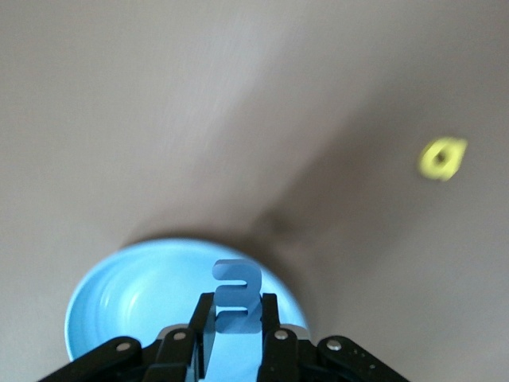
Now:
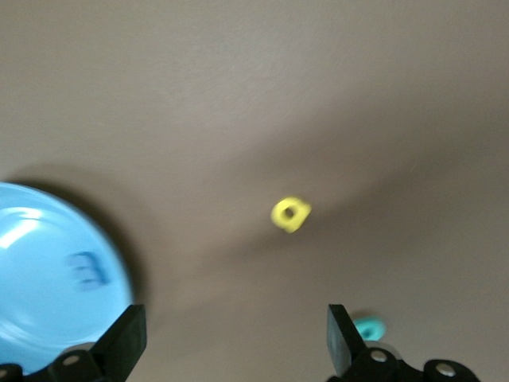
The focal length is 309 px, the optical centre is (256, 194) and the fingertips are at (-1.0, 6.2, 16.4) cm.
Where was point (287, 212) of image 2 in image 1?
[439, 158]
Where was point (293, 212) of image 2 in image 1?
[447, 154]
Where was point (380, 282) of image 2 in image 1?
out of view
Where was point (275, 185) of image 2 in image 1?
[413, 135]
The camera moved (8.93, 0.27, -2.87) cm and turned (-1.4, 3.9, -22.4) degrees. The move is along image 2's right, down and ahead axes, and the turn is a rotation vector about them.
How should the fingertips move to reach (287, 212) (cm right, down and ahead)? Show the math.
Match in image 1: (439, 158)
Lens distortion: small
Without the rotation = (439, 158) rotated by (1.4, -3.9, 22.4) degrees = (413, 218)
Parallax in x = 413 - 287 = 126 px
Pixels from centre = 413 - 256 = 157 px
Depth = (focal length * move right - pixels from centre * move ahead) / parallax = (309 * 8.93 - 157 * (-2.87)) / 126 = (2759.37 - (-450.59)) / 126 = 3209.96 / 126 = 25.5 cm
Right of the camera = (x - centre x) * depth / focal length = (287 - 256) * 25.5 / 309 = 2.6 cm
Down from the camera = (y - centre y) * depth / focal length = (212 - 194) * 25.5 / 309 = 1.5 cm
Offset = (right, down, depth) - fingertips = (2.6, 1.5, 25.5) - (-1.0, 6.2, 16.4) = (3.6, -4.7, 9.1) cm
If I closed now, would that point be between the fingertips? no
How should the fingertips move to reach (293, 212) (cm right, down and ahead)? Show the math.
Match in image 1: (447, 154)
Lens distortion: small
Without the rotation = (447, 154) rotated by (1.4, -3.9, 22.4) degrees = (422, 217)
Parallax in x = 422 - 293 = 129 px
Pixels from centre = 422 - 256 = 166 px
Depth = (focal length * move right - pixels from centre * move ahead) / parallax = (309 * 8.93 - 166 * (-2.87)) / 129 = (2759.37 - (-476.42)) / 129 = 3235.79 / 129 = 25.1 cm
Right of the camera = (x - centre x) * depth / focal length = (293 - 256) * 25.1 / 309 = 3.0 cm
Down from the camera = (y - centre y) * depth / focal length = (212 - 194) * 25.1 / 309 = 1.5 cm
Offset = (right, down, depth) - fingertips = (3.0, 1.5, 25.1) - (-1.0, 6.2, 16.4) = (4.0, -4.7, 8.7) cm
If I closed now, would that point be between the fingertips? no
